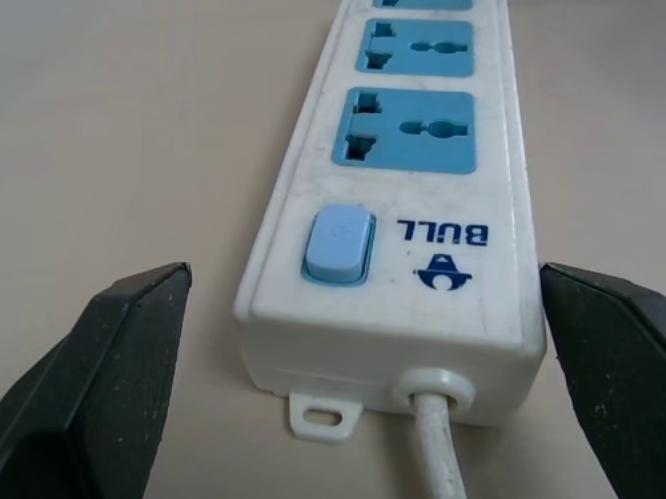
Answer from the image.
- depth reading for the spot at pixel column 510, row 190: 11.3 cm
- closer: the spot at pixel column 357, row 473 or the spot at pixel column 5, row 438: the spot at pixel column 5, row 438
- the spot at pixel column 510, row 190 to the spot at pixel column 5, row 438 straight line: 9.9 cm
- depth at the spot at pixel column 369, row 269: 10.0 cm
